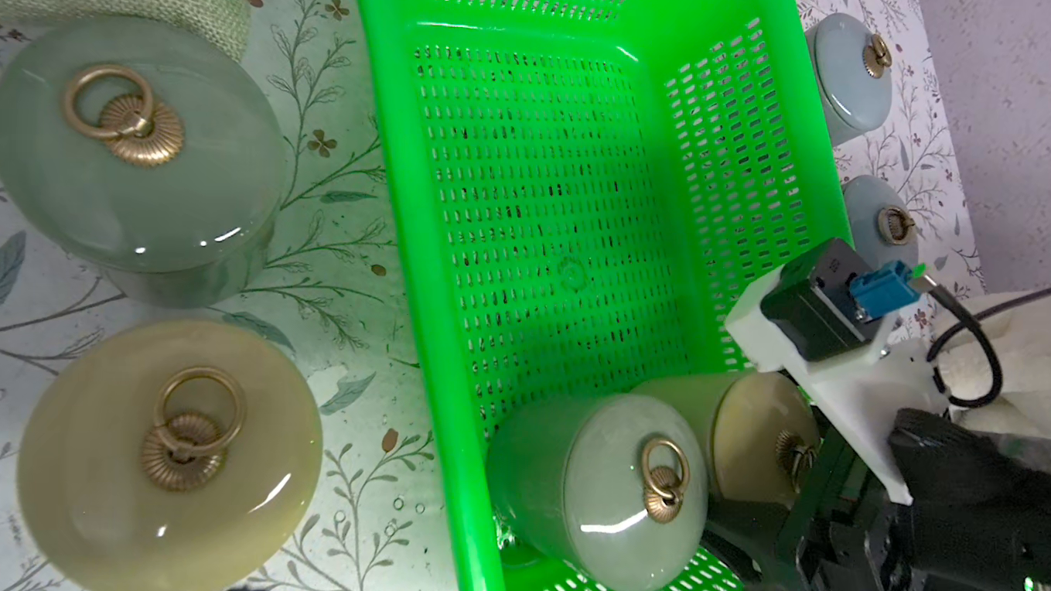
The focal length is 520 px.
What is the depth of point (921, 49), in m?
0.551
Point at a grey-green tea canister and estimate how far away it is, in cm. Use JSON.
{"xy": [138, 146], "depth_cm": 15.3}
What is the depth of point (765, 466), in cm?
24.8
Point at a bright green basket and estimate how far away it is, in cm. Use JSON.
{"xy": [612, 172], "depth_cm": 34.7}
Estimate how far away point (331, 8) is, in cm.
28.2
